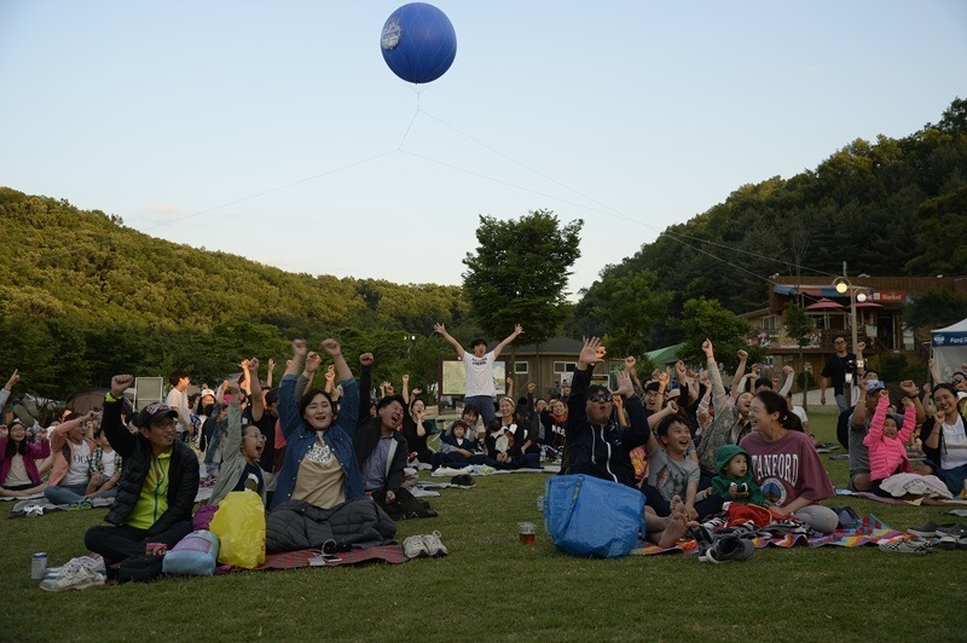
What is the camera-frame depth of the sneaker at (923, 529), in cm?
727.1
